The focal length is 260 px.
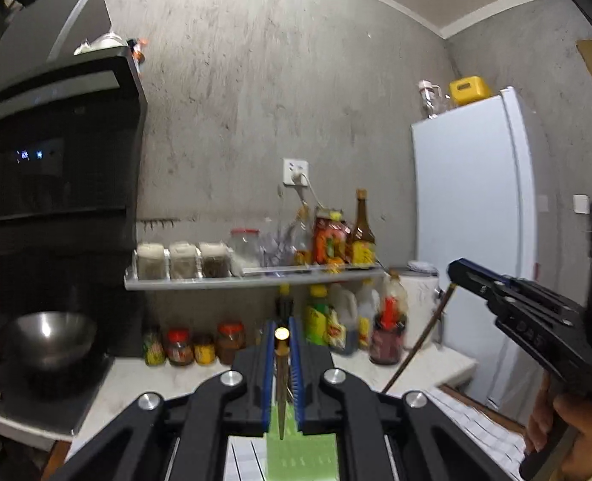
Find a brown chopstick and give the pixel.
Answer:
(281,385)

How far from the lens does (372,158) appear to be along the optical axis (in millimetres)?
986

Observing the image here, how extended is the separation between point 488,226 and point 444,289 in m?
0.31

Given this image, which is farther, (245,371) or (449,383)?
(449,383)

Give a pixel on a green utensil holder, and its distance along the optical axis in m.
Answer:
(301, 453), 0.295 m

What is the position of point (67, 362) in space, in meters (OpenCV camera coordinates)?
(-0.559, 0.286, 0.405)

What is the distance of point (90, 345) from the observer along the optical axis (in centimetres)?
50.1

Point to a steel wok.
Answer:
(52, 332)

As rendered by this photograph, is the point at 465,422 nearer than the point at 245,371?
No

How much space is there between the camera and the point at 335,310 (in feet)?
2.79

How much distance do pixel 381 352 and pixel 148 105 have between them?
3.613 ft

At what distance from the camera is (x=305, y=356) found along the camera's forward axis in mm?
90

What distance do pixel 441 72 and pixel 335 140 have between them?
1032mm

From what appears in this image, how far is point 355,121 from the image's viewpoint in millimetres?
957

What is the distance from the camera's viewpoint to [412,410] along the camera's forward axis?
5.9 centimetres

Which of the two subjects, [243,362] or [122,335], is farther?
[122,335]

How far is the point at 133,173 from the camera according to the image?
0.65 metres

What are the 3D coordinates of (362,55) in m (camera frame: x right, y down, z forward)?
(0.322, -0.866, 0.974)

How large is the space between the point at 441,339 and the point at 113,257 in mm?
1127

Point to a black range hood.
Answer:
(46, 156)

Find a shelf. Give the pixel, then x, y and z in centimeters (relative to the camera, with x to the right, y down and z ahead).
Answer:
(246, 277), at (-13.6, 10.0, 70.2)

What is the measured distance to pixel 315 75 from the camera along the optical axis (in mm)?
894

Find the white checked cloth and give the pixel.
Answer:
(476, 428)
